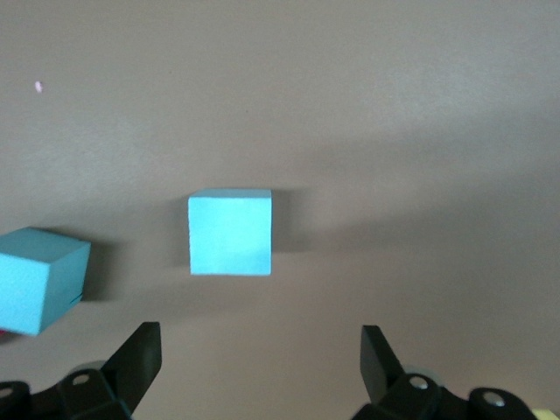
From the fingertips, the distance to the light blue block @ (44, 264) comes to 19 cm.
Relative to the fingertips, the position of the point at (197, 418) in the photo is lower.
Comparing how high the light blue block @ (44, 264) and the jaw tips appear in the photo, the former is higher.
